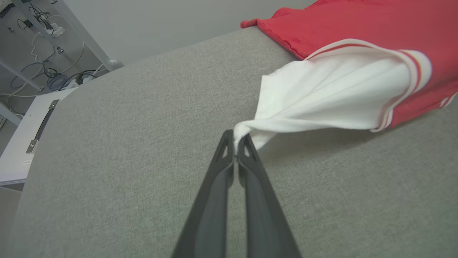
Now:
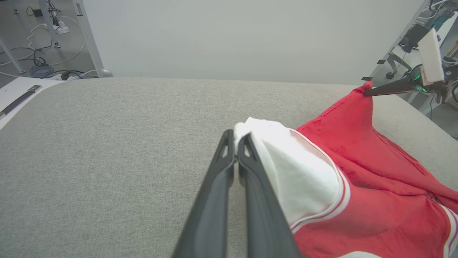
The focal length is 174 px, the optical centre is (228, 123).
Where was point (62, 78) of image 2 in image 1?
[77, 82]
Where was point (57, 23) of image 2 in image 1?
[50, 27]
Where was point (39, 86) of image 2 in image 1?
[57, 101]
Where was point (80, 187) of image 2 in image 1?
[137, 242]
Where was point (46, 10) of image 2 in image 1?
[33, 19]
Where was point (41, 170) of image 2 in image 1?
[82, 225]
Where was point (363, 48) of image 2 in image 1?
out of view
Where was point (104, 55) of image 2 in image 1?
[103, 42]
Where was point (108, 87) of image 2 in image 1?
[120, 83]
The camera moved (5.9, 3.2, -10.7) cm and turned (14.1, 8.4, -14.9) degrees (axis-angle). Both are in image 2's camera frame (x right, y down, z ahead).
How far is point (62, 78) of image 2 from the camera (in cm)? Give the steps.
Match in image 1: (77, 82)
Lens distortion: too large to triangulate
Depth by eye ~ 87.7 cm
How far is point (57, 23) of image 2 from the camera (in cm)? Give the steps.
Match in image 1: (50, 27)
Lens distortion: too large to triangulate
Depth by eye ~ 136.1 cm
